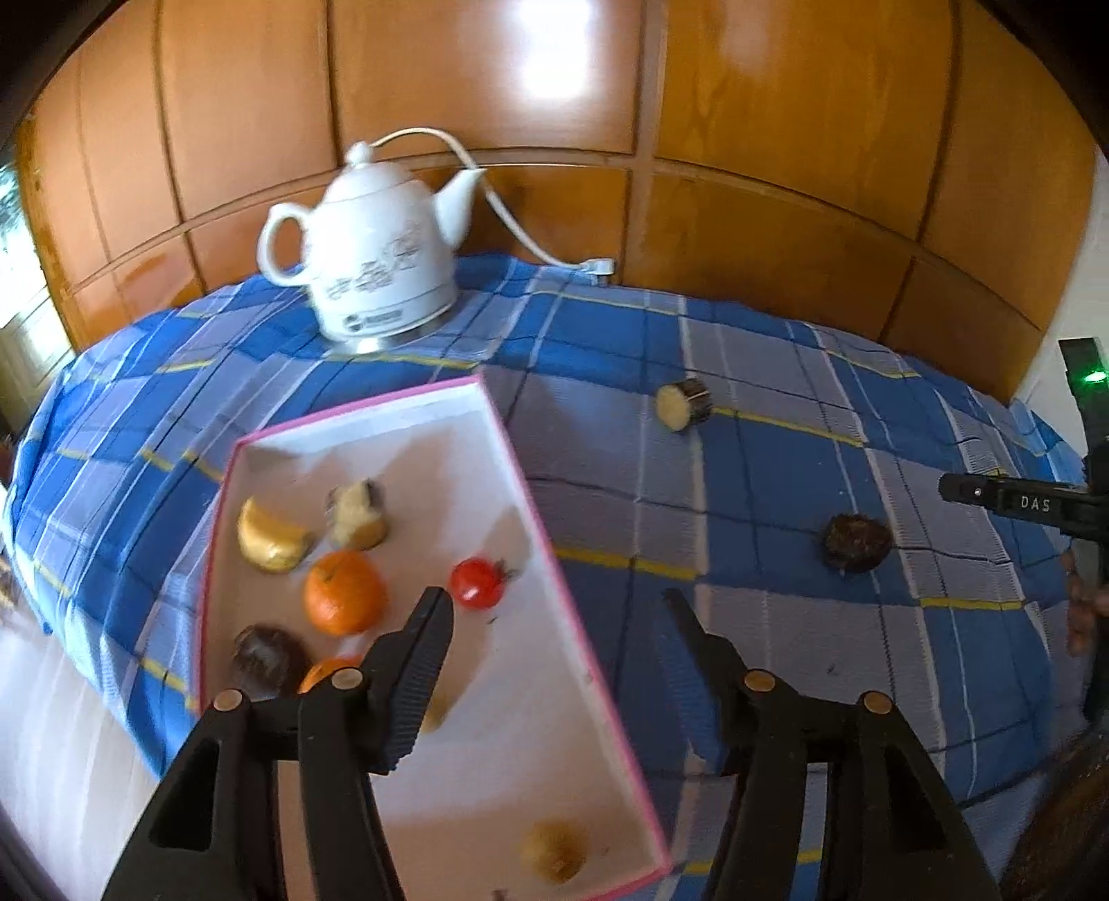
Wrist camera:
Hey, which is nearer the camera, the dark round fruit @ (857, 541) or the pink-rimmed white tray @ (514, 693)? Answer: The pink-rimmed white tray.
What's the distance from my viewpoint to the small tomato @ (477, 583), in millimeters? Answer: 191 millimeters.
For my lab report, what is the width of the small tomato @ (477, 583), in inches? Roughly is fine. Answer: 1 inch.
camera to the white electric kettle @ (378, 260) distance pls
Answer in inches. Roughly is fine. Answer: 12 inches.
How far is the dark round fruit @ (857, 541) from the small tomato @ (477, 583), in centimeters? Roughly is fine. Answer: 22 centimeters.
